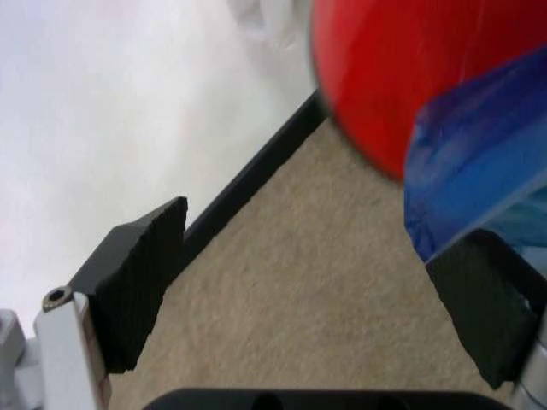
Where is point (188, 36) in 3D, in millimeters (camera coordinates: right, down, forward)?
(-103, -159, 343)

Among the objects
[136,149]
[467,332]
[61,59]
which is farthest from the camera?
[136,149]

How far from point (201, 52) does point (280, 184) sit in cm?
20.9

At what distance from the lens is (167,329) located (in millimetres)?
482

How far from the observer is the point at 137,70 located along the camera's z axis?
1.096 ft

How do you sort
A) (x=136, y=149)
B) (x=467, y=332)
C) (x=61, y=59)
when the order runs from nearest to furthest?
(x=467, y=332)
(x=61, y=59)
(x=136, y=149)

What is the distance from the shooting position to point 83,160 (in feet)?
1.158

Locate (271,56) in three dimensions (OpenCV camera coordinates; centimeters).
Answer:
(-0.1, -16.5, 40.7)

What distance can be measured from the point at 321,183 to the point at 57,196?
1.226 ft

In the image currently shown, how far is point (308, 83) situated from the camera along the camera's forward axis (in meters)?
0.459

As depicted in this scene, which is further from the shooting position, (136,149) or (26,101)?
(136,149)

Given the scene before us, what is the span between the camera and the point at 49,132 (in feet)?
1.056

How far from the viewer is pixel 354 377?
0.330m

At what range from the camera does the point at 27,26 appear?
0.273 meters

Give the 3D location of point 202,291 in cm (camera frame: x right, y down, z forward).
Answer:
(-12.0, 11.0, 47.9)

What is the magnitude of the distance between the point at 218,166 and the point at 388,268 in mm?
278

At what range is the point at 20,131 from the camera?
0.308 meters

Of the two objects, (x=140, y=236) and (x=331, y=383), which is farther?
(x=331, y=383)

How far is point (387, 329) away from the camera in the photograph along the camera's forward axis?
33.5 centimetres

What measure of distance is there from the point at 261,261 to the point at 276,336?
9.3 centimetres

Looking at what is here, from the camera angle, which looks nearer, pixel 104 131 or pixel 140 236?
pixel 140 236

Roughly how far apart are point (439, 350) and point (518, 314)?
0.281 m

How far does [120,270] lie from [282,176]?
42.5cm
